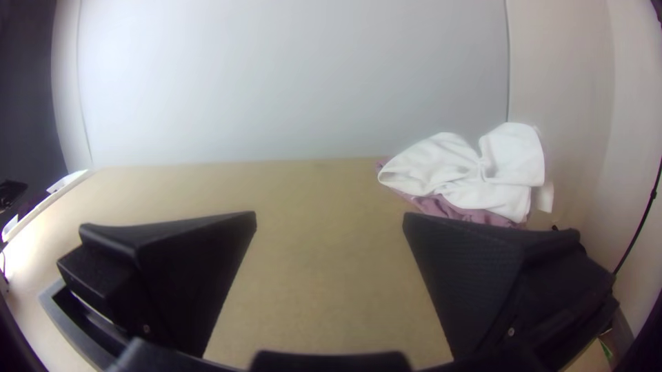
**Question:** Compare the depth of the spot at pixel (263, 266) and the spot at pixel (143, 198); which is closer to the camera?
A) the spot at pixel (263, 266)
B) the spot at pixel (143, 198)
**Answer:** A

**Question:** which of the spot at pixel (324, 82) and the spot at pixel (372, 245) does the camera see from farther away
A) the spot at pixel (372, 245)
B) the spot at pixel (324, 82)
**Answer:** B

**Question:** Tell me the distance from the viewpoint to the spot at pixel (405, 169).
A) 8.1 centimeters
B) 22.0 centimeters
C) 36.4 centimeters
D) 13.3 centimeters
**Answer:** C

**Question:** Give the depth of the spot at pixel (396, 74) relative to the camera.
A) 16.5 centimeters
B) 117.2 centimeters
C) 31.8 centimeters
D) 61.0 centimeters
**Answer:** D

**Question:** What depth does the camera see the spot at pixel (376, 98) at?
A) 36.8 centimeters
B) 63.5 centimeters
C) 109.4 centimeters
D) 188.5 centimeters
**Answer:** B

